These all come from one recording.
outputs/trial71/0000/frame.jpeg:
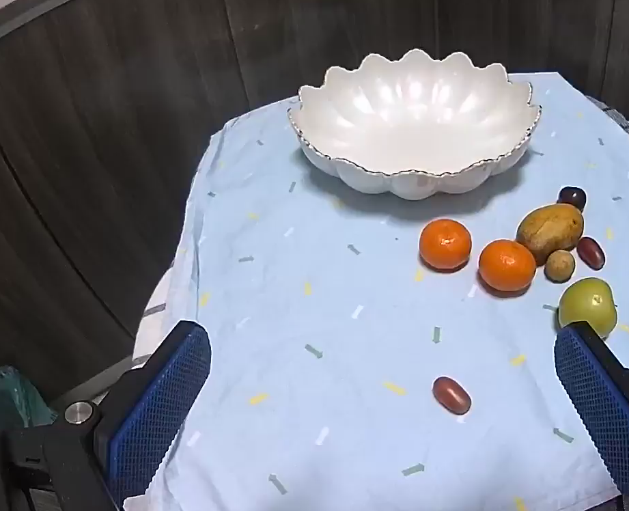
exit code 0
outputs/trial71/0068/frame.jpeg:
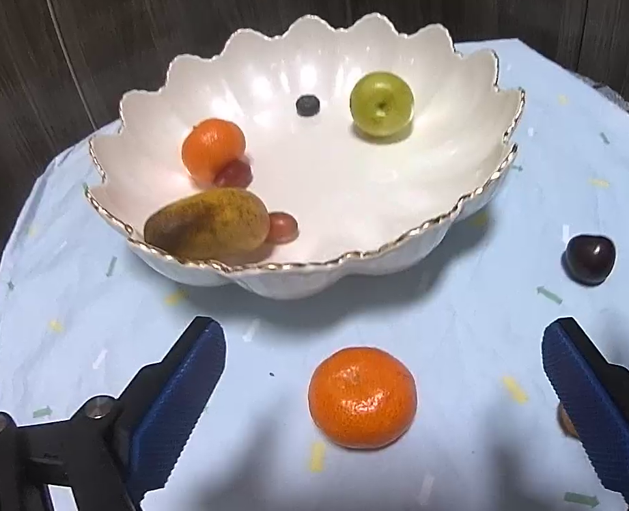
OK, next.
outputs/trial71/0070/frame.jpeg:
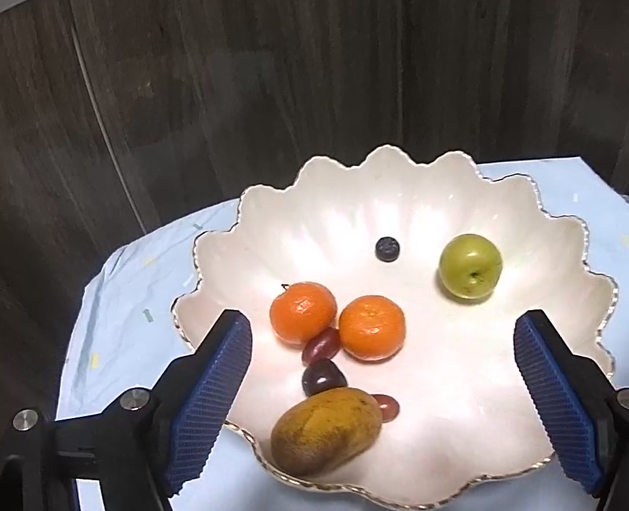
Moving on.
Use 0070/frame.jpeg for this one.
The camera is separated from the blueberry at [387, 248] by 0.341 meters.
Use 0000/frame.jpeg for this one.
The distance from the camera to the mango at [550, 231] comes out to 0.315 meters.
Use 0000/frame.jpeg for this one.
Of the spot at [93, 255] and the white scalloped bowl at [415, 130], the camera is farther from the spot at [93, 255].
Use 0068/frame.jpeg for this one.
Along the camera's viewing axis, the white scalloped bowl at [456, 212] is 0.173 meters out.
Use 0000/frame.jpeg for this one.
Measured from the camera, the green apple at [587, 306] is 0.249 meters away.
